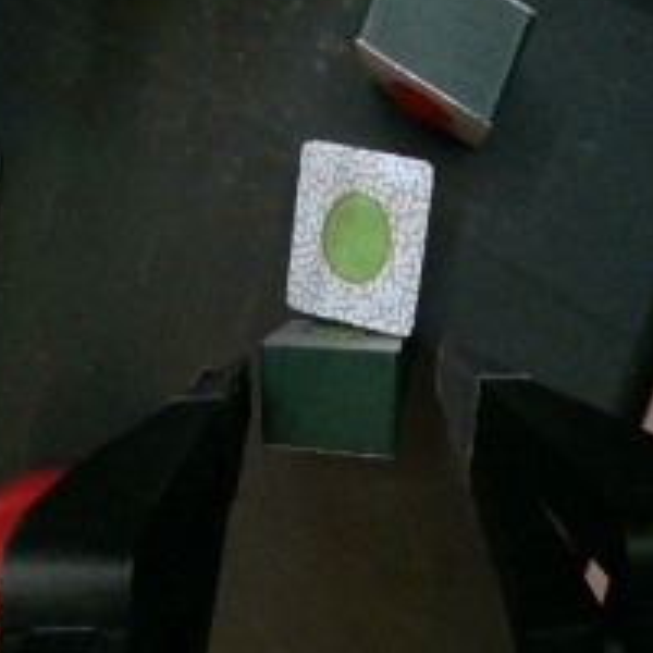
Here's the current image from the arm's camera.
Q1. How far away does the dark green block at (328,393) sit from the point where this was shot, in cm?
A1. 13.0 centimetres.

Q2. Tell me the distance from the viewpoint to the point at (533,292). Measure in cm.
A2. 15.0 centimetres.

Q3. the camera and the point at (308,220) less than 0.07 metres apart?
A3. No.

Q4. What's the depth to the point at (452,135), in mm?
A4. 150 millimetres.

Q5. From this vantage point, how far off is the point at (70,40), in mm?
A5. 175 millimetres.

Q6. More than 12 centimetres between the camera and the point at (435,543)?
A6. Yes.

